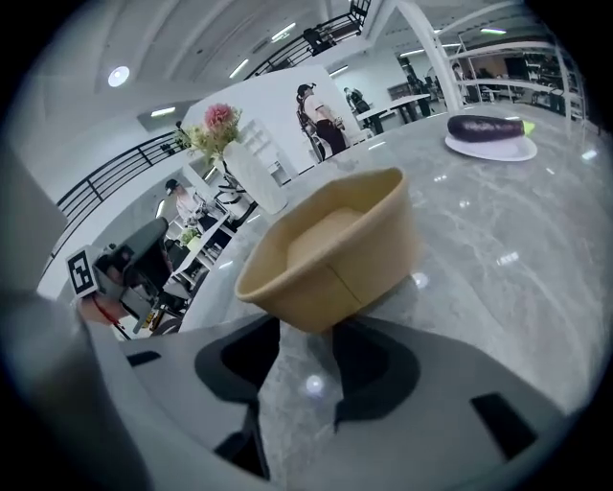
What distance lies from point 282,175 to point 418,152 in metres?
3.985

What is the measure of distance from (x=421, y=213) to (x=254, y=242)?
34.1 centimetres

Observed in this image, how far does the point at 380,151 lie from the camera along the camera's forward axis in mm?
284

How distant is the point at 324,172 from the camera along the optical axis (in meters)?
0.402

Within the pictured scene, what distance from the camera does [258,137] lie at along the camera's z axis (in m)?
2.965

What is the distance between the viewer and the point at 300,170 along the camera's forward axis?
3591mm

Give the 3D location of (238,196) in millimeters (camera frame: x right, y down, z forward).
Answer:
(-1700, -1187, 3408)

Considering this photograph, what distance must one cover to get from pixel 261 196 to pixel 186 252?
1441 millimetres

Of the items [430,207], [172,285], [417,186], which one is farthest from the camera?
[172,285]

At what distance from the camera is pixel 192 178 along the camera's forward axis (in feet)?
10.187

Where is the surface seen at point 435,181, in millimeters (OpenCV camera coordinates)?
(164, -77, 138)

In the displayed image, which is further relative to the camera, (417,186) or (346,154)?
(346,154)

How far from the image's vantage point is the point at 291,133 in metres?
2.898

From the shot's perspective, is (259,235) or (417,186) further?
(259,235)

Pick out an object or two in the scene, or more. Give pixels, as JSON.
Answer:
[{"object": "glossy aubergine", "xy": [483, 128]}, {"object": "plate", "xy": [491, 150]}]

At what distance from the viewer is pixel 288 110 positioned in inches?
98.99

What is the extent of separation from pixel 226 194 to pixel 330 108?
2.992 meters

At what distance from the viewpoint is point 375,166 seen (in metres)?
0.250
